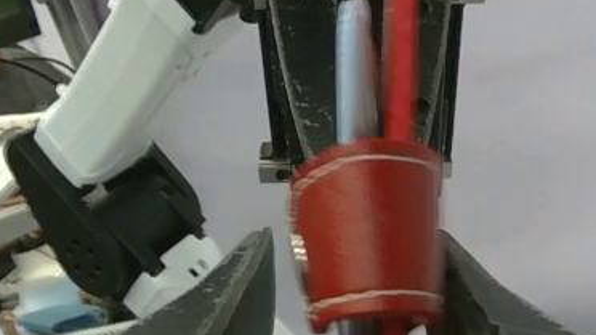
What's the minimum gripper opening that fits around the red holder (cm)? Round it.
2
